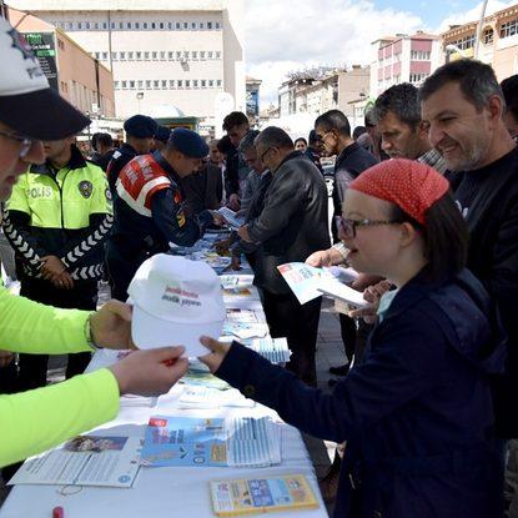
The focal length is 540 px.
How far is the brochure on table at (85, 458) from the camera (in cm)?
153.8
